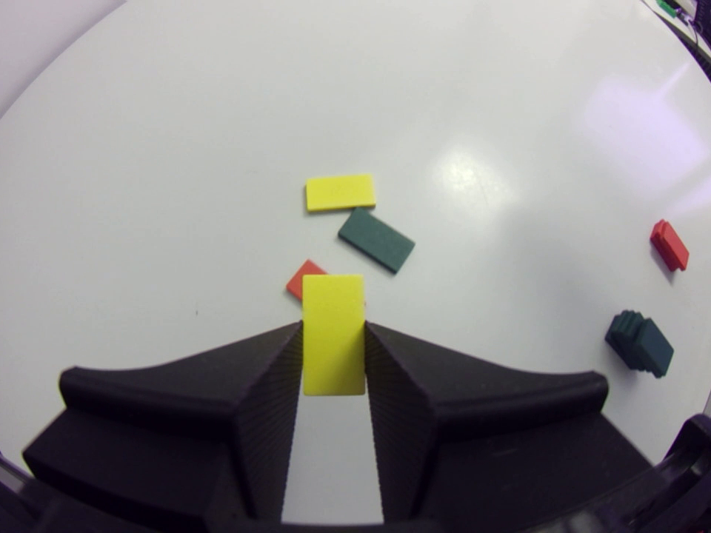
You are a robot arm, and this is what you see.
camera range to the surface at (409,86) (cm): 23.2
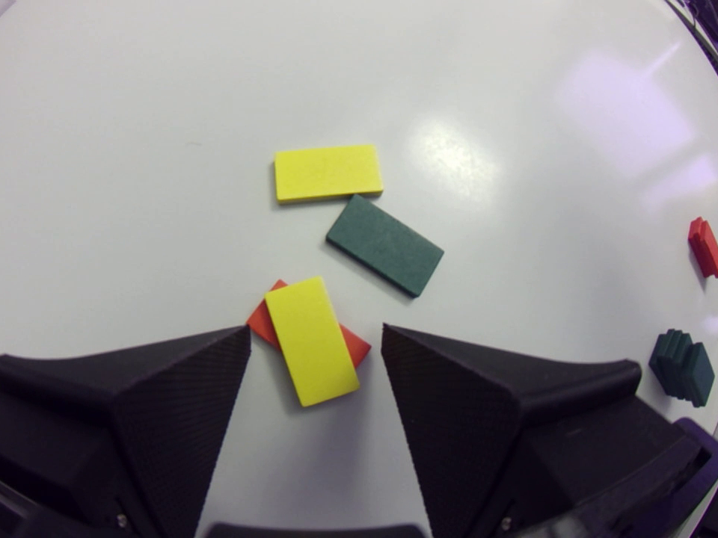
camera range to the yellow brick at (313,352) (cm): 11.3
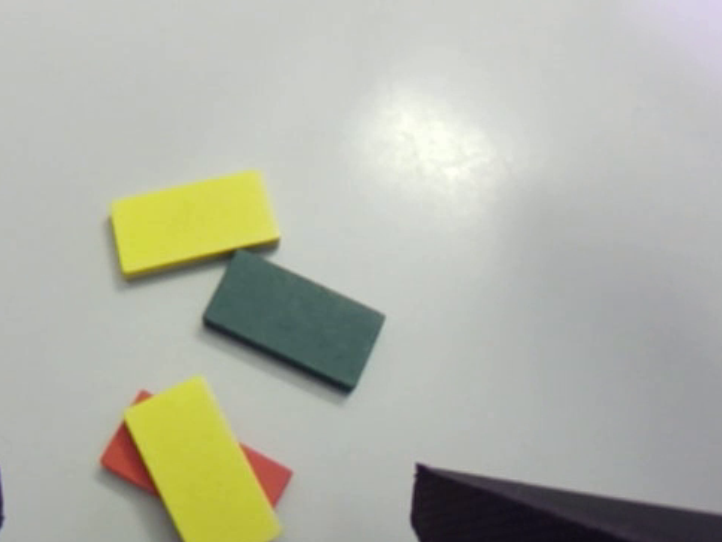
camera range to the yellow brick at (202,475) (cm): 14.6
